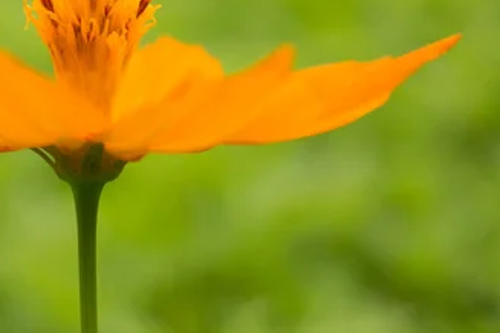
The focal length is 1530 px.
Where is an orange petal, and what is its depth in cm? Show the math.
Pixel: (335, 95)
Edge pixels: (225, 141), (457, 40)
Size in the image = √((457 − 225)² + (141 − 40)²) = 253 px
Physical size ≈ 2.1 cm
Depth = focal length × physical size / size in the image = 1530 × 2.1 / 253 = 12.7 cm
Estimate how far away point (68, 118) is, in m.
0.122
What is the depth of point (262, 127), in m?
0.124
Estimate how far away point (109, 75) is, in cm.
14.5
